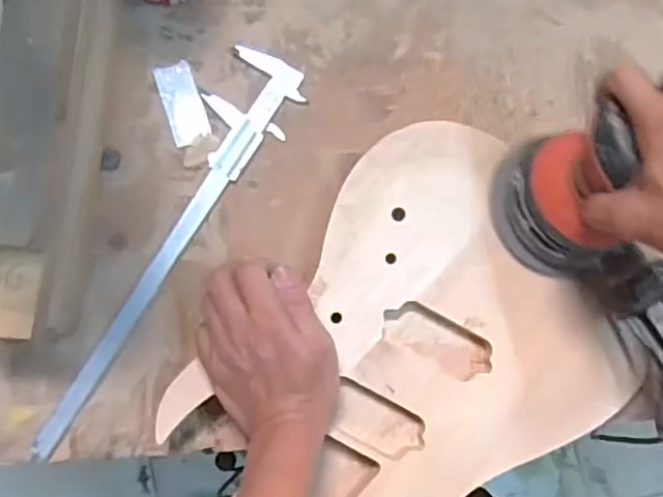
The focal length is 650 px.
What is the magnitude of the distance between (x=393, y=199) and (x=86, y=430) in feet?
1.052

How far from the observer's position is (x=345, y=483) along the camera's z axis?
0.536 metres

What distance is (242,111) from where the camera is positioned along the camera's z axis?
581 millimetres

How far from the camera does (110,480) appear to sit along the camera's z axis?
122.8 cm

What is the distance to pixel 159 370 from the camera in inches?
22.05

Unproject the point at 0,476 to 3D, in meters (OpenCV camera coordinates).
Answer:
(-0.610, 0.421, 1.220)

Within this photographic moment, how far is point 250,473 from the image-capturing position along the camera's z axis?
0.459m

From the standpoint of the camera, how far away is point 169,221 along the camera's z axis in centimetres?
57.1

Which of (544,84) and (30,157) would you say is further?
(544,84)

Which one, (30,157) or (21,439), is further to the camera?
(21,439)

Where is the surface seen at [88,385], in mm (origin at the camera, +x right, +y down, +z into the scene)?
(-203, 115, 550)

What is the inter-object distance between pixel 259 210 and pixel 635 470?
1.080 m

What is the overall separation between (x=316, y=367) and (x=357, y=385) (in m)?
0.058

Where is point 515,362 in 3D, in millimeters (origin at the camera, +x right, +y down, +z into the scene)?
(150, 93, 530)

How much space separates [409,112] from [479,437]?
0.290 m

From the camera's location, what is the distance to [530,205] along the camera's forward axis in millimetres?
500

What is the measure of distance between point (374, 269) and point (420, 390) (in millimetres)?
103

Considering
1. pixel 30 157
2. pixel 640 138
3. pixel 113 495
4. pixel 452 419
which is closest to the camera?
pixel 640 138

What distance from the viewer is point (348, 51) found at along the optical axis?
598mm

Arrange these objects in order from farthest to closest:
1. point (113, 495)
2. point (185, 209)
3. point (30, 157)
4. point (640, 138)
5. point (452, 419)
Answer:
point (113, 495), point (185, 209), point (452, 419), point (30, 157), point (640, 138)

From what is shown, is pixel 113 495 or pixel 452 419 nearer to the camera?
pixel 452 419

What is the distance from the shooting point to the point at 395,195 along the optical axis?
0.536 m

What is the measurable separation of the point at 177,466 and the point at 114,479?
117mm
